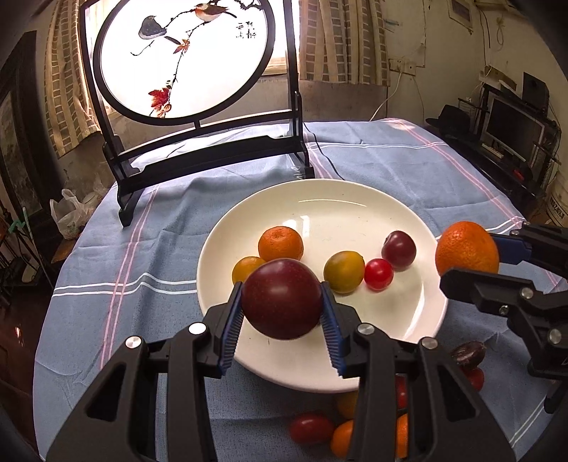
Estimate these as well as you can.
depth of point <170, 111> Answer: About 28.1 centimetres.
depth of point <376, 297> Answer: About 19.3 centimetres.
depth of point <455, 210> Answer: About 28.1 centimetres.
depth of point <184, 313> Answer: About 20.1 centimetres.
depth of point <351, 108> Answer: About 94.8 centimetres.
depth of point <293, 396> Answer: About 14.0 centimetres.
